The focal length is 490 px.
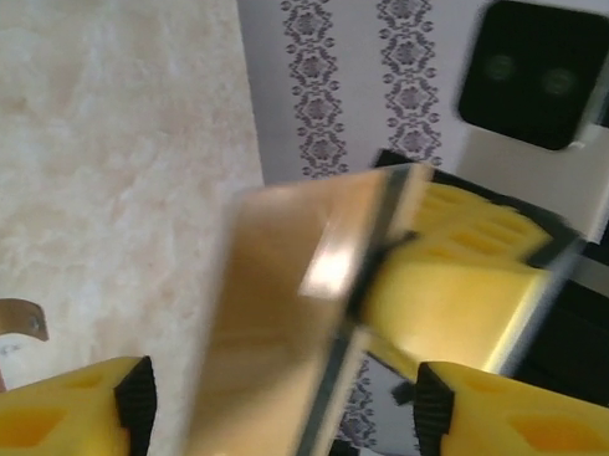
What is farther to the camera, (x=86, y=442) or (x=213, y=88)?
(x=213, y=88)

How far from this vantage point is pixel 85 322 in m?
0.353

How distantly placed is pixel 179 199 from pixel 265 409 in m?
0.403

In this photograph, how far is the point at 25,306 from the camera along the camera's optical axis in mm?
263

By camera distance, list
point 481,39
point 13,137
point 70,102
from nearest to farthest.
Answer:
point 481,39 < point 13,137 < point 70,102

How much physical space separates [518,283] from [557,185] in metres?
0.076

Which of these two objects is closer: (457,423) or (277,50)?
(457,423)

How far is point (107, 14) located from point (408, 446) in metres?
0.771

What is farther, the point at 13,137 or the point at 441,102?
the point at 441,102

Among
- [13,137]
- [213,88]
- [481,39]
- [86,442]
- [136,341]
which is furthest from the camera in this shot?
[213,88]

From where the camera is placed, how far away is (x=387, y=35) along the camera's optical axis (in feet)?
2.134

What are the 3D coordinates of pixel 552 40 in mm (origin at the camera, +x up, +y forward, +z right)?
(57, 148, 75)

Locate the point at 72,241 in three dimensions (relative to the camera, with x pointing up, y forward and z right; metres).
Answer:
(-0.010, 0.343, -0.166)

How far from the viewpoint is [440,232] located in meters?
0.114

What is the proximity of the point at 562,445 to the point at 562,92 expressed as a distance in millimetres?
113

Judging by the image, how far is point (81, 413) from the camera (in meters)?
0.068

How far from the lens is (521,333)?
11.0 cm

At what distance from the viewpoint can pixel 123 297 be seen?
0.396 metres

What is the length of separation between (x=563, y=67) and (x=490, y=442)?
0.405 ft

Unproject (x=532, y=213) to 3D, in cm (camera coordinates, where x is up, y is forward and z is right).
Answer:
(0.4, 14.2, 6.5)

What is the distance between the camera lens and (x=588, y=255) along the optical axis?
16.0 centimetres

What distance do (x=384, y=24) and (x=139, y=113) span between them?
381 millimetres

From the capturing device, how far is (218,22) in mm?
568
